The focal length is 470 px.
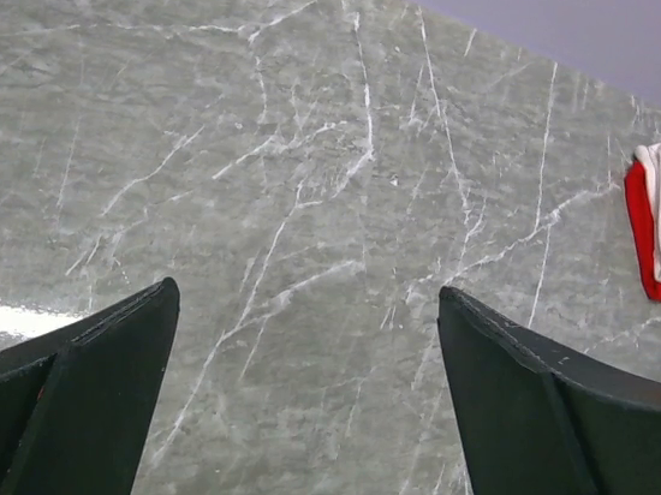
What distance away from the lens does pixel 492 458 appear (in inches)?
4.05

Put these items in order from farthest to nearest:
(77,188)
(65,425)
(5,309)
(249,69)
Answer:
(249,69)
(77,188)
(5,309)
(65,425)

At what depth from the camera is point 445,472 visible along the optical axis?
1.410 ft

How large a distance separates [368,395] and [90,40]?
0.424m

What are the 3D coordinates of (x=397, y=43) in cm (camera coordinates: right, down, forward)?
(8.5, -26.0, 59.4)

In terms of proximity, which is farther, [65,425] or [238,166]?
[238,166]

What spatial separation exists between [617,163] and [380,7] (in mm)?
409

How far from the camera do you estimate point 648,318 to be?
0.599 m

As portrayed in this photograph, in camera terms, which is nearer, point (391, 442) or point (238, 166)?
point (391, 442)

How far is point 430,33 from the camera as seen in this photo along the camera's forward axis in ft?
2.053

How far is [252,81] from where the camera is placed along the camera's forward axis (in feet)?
1.618

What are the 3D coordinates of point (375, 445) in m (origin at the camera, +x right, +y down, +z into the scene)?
(0.040, 0.173, 0.414)

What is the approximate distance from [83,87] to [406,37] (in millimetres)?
393

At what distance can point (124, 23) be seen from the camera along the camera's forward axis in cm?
45.8

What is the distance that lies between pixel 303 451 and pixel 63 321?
21.6 centimetres

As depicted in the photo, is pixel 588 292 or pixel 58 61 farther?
pixel 588 292

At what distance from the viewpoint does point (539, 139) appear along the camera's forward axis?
636 mm

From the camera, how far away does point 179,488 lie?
0.348 metres

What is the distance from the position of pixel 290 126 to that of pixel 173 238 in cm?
17.3

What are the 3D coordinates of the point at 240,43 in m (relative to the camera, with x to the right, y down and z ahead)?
(-0.097, -0.221, 0.503)

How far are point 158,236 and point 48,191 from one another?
0.307 ft

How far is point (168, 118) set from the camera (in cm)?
44.3

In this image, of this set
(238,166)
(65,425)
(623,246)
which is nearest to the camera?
(65,425)
